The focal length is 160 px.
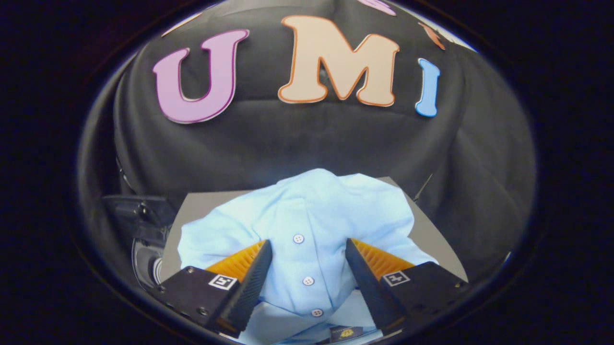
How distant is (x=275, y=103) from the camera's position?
0.38m

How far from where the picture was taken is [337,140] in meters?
0.50

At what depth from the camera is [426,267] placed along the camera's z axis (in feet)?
0.20

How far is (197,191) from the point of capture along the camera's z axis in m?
0.53

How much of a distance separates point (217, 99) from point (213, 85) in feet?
0.18

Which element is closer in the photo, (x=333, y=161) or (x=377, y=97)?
(x=377, y=97)

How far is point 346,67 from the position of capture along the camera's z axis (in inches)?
12.75

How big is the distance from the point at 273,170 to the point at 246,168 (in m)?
0.10

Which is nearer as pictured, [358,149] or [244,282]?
[244,282]

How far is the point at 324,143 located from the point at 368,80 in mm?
287

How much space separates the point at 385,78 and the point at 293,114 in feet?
1.10

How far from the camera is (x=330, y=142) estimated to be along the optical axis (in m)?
0.50

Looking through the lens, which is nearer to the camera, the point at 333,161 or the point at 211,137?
the point at 211,137

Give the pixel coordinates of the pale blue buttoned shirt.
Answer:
(307, 215)

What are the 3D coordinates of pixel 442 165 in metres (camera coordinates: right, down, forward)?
(0.829, -0.096, 0.723)

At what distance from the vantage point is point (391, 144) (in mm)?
558

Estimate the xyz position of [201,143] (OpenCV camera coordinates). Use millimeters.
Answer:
(-362, -134, 415)

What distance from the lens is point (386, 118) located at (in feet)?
1.55
